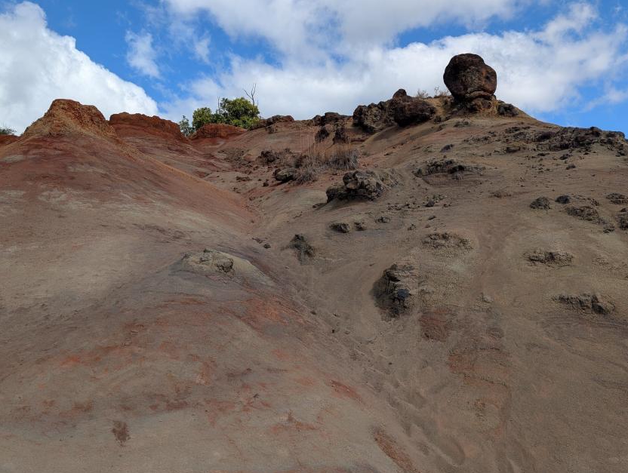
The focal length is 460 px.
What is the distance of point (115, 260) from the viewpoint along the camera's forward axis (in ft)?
19.3

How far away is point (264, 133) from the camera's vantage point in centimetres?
2672

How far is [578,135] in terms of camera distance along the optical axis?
1073 cm

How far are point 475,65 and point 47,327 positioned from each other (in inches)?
603

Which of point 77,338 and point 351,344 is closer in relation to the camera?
point 77,338

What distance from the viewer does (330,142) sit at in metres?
20.6

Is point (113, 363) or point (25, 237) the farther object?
point (25, 237)

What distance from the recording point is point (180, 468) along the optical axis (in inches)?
97.1

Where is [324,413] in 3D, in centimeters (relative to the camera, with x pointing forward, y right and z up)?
(353, 8, -137)

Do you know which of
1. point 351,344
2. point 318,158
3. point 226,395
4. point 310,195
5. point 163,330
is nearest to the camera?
point 226,395

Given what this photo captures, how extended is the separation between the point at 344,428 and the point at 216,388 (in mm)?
1015

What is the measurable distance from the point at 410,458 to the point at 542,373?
1.99 meters

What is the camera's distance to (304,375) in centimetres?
409

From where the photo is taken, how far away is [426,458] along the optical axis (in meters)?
3.80

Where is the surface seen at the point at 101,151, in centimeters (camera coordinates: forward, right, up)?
(1069, -492, 197)

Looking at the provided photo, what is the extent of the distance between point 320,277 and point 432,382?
122 inches

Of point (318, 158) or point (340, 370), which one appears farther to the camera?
point (318, 158)

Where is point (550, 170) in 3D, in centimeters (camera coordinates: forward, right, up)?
(939, 468, 129)

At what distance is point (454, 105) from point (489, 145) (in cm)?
510

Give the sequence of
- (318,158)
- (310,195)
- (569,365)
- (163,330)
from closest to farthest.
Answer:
(163,330) < (569,365) < (310,195) < (318,158)

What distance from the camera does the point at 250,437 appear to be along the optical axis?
292 centimetres

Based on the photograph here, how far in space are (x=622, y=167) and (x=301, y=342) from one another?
7454mm

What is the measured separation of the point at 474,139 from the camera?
40.6 ft
